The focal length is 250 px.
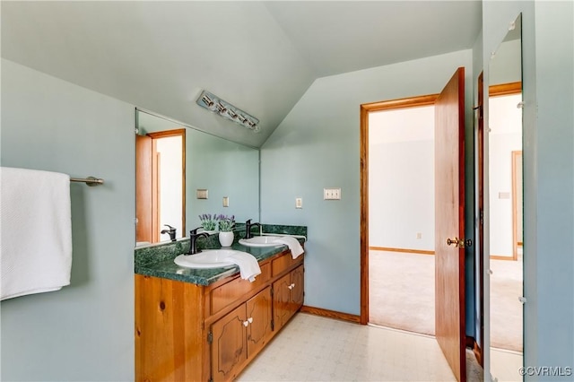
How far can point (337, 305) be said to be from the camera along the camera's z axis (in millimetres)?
2498

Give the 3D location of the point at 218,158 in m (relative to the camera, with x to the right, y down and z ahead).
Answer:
(-0.63, -0.30, 2.33)

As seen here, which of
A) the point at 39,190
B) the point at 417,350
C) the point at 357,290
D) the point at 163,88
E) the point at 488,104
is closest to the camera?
the point at 39,190

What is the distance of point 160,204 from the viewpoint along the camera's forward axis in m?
1.74

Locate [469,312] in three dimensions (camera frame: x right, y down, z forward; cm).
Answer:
(149, 99, 206)

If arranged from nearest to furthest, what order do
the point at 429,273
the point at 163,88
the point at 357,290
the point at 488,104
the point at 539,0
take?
the point at 539,0 → the point at 488,104 → the point at 163,88 → the point at 357,290 → the point at 429,273

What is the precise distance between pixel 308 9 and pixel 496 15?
1.00 metres

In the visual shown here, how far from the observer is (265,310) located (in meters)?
1.90

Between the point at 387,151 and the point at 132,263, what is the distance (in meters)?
5.07

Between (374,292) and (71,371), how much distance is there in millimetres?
2924

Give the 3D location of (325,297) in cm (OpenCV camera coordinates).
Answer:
(39, 108, 255)

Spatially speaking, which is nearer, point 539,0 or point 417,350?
point 539,0

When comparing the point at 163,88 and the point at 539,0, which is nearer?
the point at 539,0

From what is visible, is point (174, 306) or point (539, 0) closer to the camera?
point (539, 0)

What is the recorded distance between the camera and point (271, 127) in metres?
2.71

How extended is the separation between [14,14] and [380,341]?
290cm

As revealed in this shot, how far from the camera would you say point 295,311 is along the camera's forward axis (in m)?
2.45

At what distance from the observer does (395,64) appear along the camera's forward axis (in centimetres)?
231

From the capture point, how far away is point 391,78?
91.7 inches

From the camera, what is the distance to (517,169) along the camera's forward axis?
3.36 ft

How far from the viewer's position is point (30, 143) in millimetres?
1096

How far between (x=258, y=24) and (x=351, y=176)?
1.48 metres

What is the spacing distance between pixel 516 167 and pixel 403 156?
448 cm
